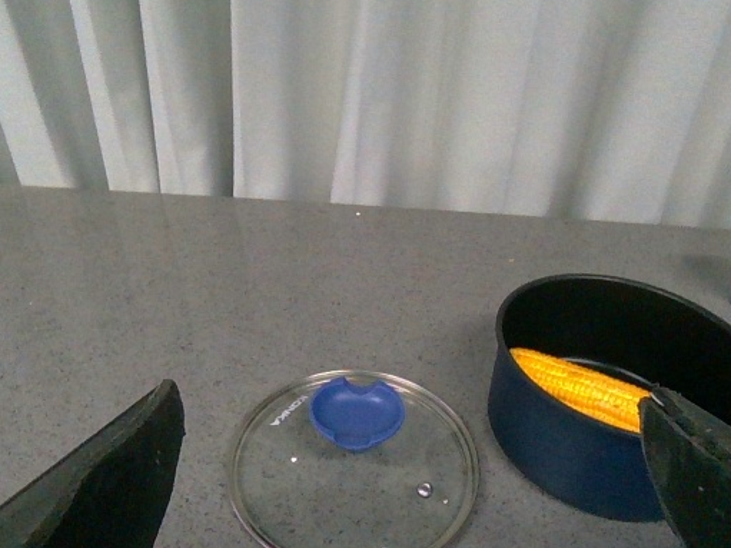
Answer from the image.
[request] Need the left-right offset of the corn @ <594, 394> wrt the fingertips.
[reply] 5.7 inches right.
[request] Align with the pot @ <635, 332>: left or right?
[reply] Right.
[request] What distance is the lid @ <356, 468> from the robot's fingertips?
[reply] 11.9 inches.
[request] How far forward must the end effector still travel before its fingertips draw even with the corn @ <594, 394>?
[reply] 8.0 inches.
